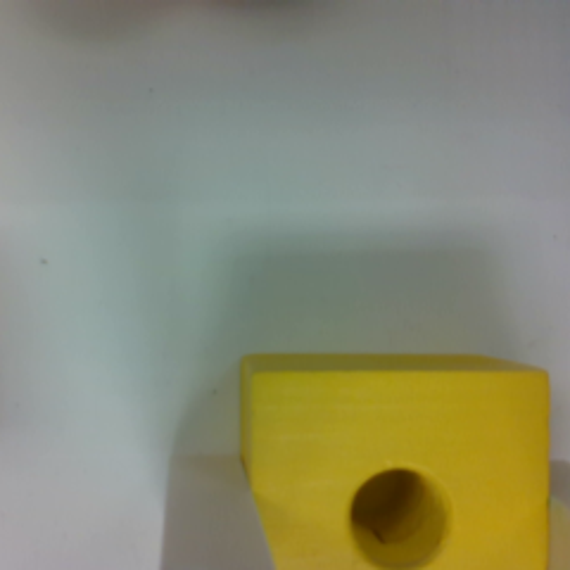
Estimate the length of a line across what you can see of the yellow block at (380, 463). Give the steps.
Actual size ≈ 5.0 cm
Edge pixels: (245, 463), (547, 463)
Size in the image = 547 − 245 = 302 px
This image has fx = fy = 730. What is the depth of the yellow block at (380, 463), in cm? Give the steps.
Depth = focal length × actual size ÷ size in the image = 730 × 5.0 ÷ 302 = 12.1 cm
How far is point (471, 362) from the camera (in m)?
0.140
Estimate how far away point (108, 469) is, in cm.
15.2
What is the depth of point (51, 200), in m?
0.152
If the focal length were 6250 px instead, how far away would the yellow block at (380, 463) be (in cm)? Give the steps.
Depth = focal length × actual size ÷ size in the image = 6250 × 5.0 ÷ 302 = 103.5 cm
